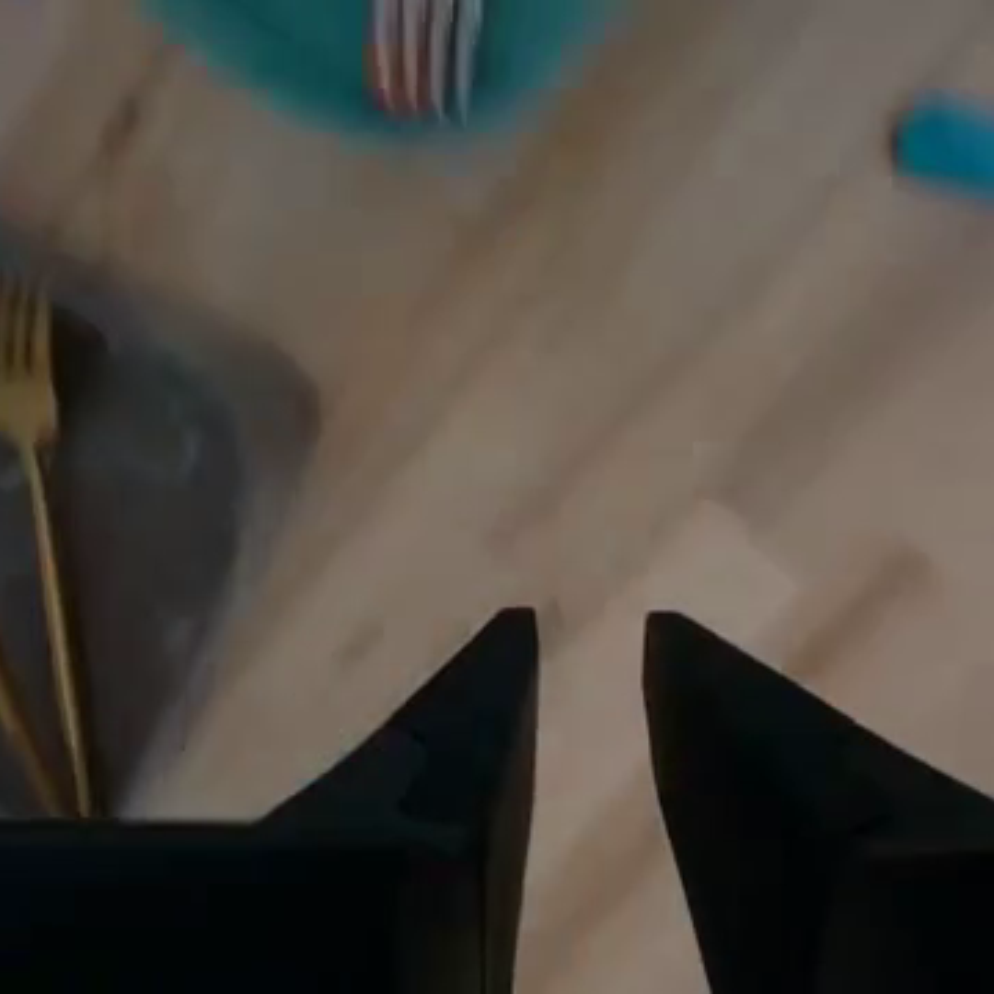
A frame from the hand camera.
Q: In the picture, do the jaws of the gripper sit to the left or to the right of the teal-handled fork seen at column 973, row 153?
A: Left
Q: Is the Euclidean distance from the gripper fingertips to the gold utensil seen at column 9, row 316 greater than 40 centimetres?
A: No
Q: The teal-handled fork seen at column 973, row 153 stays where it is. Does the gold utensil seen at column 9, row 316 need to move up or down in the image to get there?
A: Up
